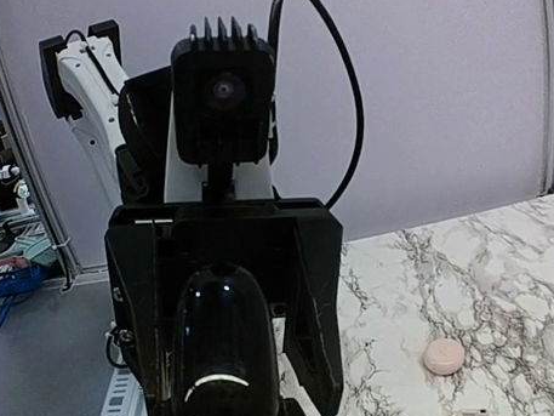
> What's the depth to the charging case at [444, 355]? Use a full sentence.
The charging case at [444, 355] has a depth from the camera of 44.0 centimeters.
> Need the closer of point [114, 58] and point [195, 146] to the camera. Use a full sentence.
Between point [114, 58] and point [195, 146], the one more in the foreground is point [195, 146].
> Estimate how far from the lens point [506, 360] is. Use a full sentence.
In camera coordinates, point [506, 360] has a depth of 42.8 centimeters.
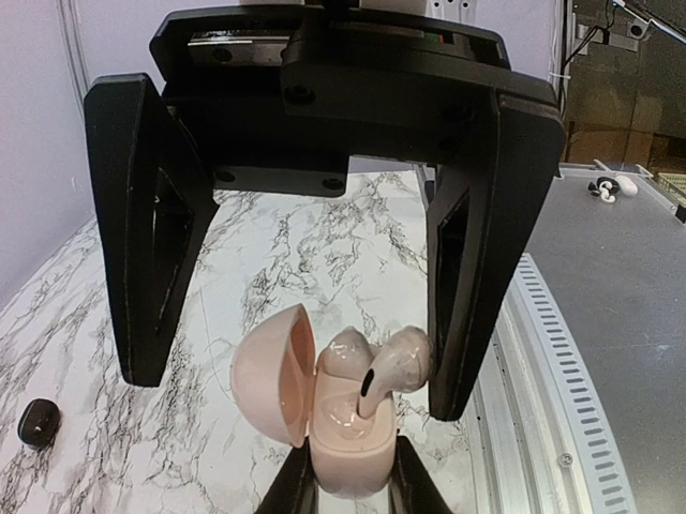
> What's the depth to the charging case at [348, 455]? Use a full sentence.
The charging case at [348, 455] has a depth from the camera of 6.8 centimeters.
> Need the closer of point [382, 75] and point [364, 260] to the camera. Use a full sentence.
Between point [382, 75] and point [364, 260], the one more in the foreground is point [382, 75].
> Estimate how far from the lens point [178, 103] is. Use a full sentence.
In camera coordinates, point [178, 103] has a depth of 9.1 centimeters.
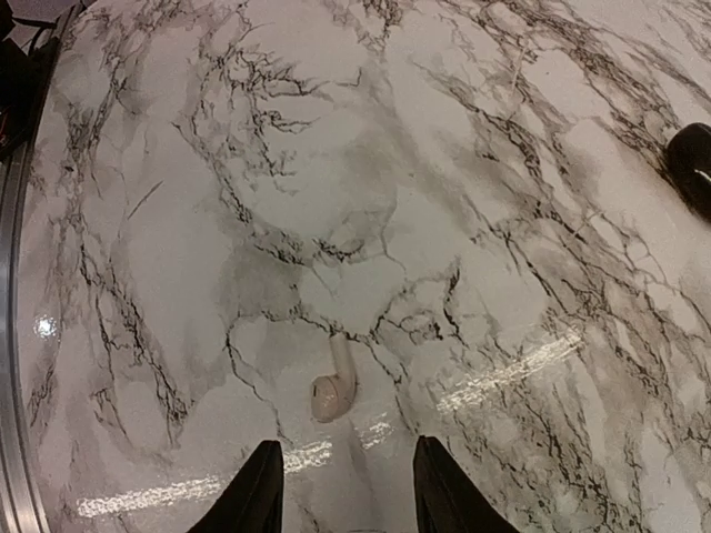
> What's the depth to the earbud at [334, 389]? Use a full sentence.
The earbud at [334, 389] has a depth from the camera of 14.1 centimeters.
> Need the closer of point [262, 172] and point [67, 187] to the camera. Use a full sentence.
Between point [262, 172] and point [67, 187], the one more in the foreground is point [262, 172].
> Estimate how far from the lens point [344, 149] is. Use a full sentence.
In camera coordinates, point [344, 149] has a depth of 18.0 centimeters.
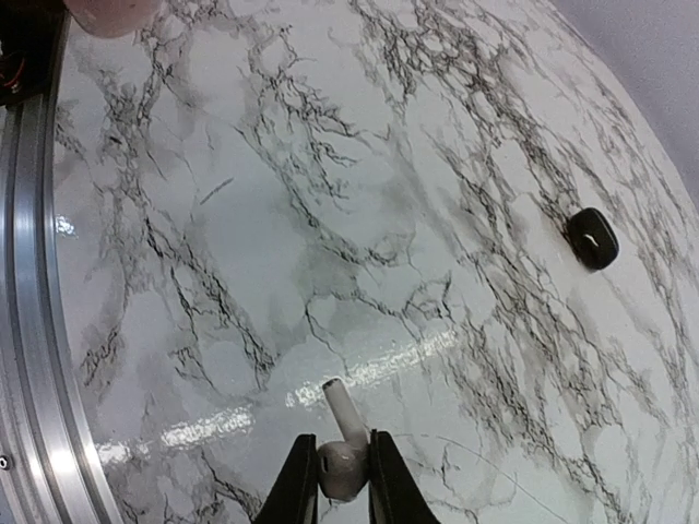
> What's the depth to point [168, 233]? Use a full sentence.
Point [168, 233] has a depth from the camera of 22.5 centimeters.
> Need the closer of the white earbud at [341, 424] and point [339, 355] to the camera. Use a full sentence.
Between the white earbud at [341, 424] and point [339, 355], the one more in the foreground is the white earbud at [341, 424].
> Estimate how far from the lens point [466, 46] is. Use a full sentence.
In camera coordinates, point [466, 46] has a depth of 35.1 centimeters.
